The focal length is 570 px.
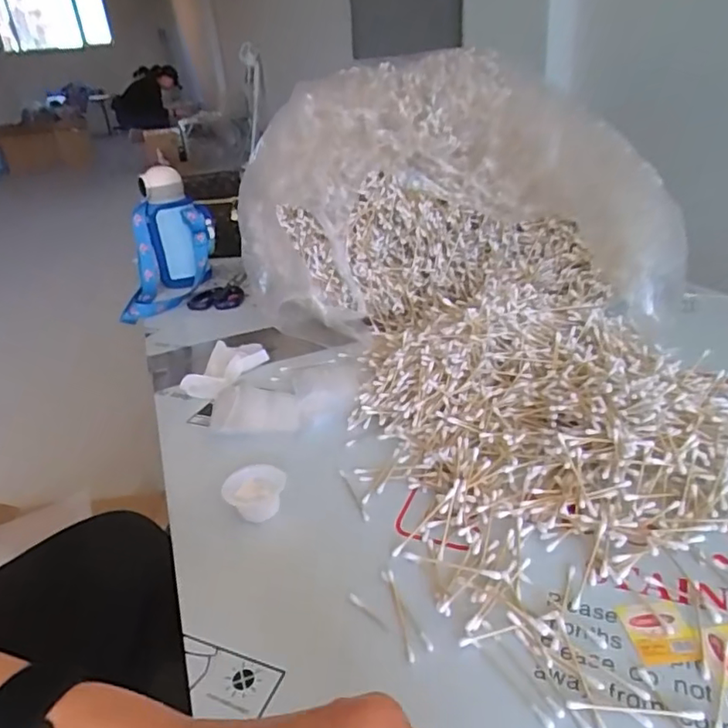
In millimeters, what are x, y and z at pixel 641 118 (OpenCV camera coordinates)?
(490, -434, 1015)

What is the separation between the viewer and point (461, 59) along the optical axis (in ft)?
2.615

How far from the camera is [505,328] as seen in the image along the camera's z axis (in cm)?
61.7

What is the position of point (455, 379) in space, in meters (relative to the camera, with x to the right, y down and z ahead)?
(0.095, 0.016, 0.592)

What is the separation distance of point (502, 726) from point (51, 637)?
1.025ft

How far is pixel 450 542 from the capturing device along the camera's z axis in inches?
17.83

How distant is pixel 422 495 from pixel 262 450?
0.176 m

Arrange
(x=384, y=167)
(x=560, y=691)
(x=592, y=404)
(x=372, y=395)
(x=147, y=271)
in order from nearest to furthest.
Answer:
(x=560, y=691)
(x=592, y=404)
(x=372, y=395)
(x=384, y=167)
(x=147, y=271)

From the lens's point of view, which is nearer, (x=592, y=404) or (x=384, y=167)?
(x=592, y=404)

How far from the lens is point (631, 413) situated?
50.9cm

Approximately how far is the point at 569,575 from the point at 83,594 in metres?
0.359

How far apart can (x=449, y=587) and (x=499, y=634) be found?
0.046m

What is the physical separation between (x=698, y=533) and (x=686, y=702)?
0.432 feet

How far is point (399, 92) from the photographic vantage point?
0.810m

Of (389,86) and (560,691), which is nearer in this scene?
(560,691)

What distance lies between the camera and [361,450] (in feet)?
1.868

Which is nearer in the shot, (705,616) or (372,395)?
(705,616)

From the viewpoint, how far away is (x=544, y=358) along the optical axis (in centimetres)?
60.9

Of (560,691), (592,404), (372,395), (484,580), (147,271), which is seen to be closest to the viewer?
(560,691)

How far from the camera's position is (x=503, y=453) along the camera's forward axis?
0.523 meters

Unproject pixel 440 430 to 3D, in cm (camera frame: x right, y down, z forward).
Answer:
(7.4, 6.4, 55.0)

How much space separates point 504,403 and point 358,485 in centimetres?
17.1

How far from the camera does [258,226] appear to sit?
2.586 ft
